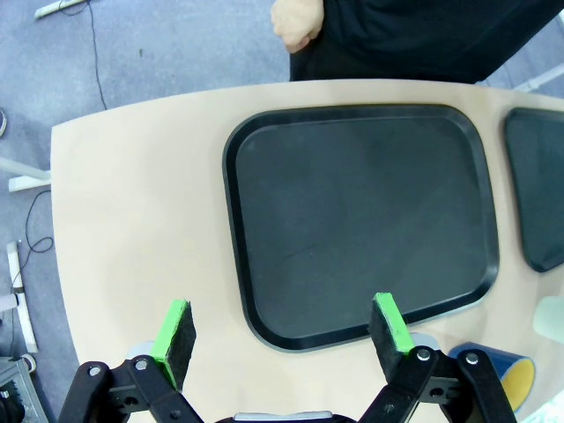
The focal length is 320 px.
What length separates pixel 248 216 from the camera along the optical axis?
1.115 feet

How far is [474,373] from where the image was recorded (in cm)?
8.3

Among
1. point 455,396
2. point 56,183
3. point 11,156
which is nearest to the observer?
point 455,396

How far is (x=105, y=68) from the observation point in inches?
45.92

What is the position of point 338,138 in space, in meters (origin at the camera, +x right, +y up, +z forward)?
(0.066, 0.090, 0.358)

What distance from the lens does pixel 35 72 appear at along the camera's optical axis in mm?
1122

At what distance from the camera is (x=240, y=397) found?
329mm

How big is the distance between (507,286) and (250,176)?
39.8 cm

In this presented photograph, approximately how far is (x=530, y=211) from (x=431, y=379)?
460 mm

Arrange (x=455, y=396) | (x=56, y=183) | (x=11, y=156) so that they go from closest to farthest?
(x=455, y=396), (x=56, y=183), (x=11, y=156)

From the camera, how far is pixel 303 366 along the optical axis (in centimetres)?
34.1

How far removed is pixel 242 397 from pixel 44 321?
1.295 metres

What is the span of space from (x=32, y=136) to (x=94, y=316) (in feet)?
4.319

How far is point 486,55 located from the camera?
1.169 ft

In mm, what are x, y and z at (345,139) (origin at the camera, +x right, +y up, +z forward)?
(75, 90, 359)

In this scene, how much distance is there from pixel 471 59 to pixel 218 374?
540 mm

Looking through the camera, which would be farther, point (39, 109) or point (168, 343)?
point (39, 109)

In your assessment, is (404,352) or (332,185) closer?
(404,352)

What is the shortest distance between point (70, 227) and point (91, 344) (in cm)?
13.9

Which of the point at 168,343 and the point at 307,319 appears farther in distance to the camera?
the point at 307,319

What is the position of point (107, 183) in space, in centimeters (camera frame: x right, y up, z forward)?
(-19.7, 3.8, 32.5)

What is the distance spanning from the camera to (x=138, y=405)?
89 millimetres

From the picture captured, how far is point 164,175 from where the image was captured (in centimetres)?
33.4
